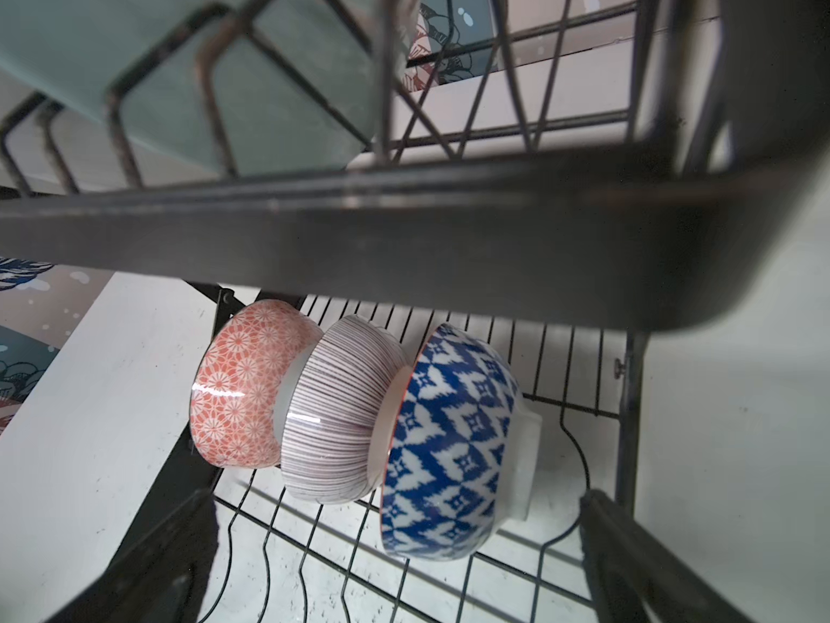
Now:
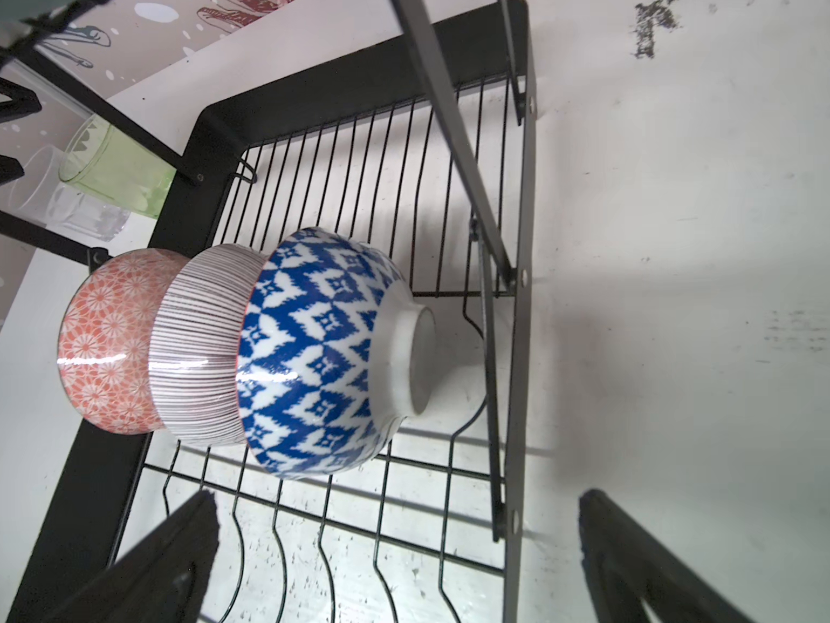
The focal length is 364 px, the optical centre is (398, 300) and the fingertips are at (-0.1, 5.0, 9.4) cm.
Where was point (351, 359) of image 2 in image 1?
[489, 461]
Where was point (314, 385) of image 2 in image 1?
[456, 480]
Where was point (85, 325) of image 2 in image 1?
[222, 364]
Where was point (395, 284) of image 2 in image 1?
[517, 391]
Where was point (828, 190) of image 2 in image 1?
out of view
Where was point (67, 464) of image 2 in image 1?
[156, 483]
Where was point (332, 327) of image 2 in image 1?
[477, 429]
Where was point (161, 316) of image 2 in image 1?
[305, 375]
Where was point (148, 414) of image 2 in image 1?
[250, 455]
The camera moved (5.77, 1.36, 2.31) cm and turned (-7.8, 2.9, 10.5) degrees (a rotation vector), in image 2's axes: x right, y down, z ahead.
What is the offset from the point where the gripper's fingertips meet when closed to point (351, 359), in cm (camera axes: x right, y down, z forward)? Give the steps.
In image 1: (489, 461)
Lens distortion: small
With the camera's turn undone = (489, 461) rotated by (7.8, -2.9, -10.5) degrees = (488, 387)
Shift in x = 488 − 351 = 137 px
Pixels from centre = 488 − 398 = 90 px
Depth = (focal length × move right − pixels from centre × move ahead) ÷ shift = (364 × 5.77 − 90 × 2.31) ÷ 137 = (2100.28 − 207.9) ÷ 137 = 1892.38 ÷ 137 = 13.8 cm
Right of the camera = (x − centre x) × depth ÷ focal length = (351 − 398) × 13.8 ÷ 364 = -1.8 cm
Down from the camera = (y − centre y) × depth ÷ focal length = (359 − 300) × 13.8 ÷ 364 = 2.2 cm
From the fingertips = (right, down, depth) − fingertips = (-1.8, 2.2, 13.8) − (-0.1, 5.0, 9.4) = (-1.7, -2.8, 4.4) cm
Between the fingers? no
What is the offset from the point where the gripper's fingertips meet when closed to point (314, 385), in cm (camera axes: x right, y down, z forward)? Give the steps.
In image 1: (456, 480)
Lens distortion: small
With the camera's turn undone = (456, 480) rotated by (7.8, -2.9, -10.5) degrees = (460, 410)
Shift in x = 460 − 314 = 146 px
Pixels from centre = 460 − 398 = 62 px
Depth = (focal length × move right − pixels from centre × move ahead) ÷ shift = (364 × 5.77 − 62 × 2.31) ÷ 146 = (2100.28 − 143.22) ÷ 146 = 1957.06 ÷ 146 = 13.4 cm
Right of the camera ≈ -3.1 cm
Down from the camera ≈ 2.9 cm
From the fingertips = (right, down, depth) − fingertips = (-3.1, 2.9, 13.4) − (-0.1, 5.0, 9.4) = (-3.0, -2.1, 4.0) cm
Between the fingers? no
